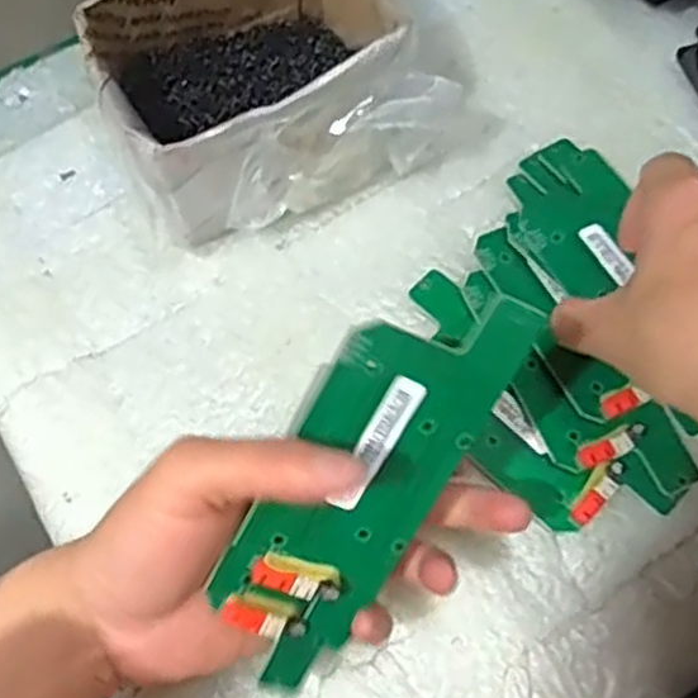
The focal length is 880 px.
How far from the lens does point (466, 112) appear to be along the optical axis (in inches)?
16.85

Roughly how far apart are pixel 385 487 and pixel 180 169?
0.497 feet

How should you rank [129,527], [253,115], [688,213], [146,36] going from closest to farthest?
1. [129,527]
2. [688,213]
3. [253,115]
4. [146,36]

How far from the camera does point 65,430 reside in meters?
0.370

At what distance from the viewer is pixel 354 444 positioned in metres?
0.276

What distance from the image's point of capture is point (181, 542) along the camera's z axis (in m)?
0.268

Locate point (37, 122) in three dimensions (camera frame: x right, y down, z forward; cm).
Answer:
(-15.4, -11.2, 42.9)

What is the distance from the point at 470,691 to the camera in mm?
335

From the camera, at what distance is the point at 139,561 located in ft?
0.877

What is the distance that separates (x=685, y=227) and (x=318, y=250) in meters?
0.166

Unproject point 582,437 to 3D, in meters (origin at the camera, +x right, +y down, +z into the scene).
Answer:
(0.094, 0.036, 0.361)

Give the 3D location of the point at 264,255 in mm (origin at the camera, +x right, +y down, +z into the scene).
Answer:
(-39, -43, 402)

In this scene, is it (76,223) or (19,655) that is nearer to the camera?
(19,655)

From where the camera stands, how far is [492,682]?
13.23 inches

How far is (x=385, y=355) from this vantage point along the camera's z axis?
26.5cm

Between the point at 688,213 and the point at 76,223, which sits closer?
the point at 688,213

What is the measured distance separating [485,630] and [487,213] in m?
0.184

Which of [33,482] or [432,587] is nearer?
[432,587]

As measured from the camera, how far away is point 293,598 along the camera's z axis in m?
0.301

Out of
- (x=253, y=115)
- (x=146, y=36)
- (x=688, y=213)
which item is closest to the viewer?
(x=688, y=213)

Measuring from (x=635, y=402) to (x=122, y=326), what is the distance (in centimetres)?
22.1

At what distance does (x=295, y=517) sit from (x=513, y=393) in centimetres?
12.6

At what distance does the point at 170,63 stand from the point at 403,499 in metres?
0.233
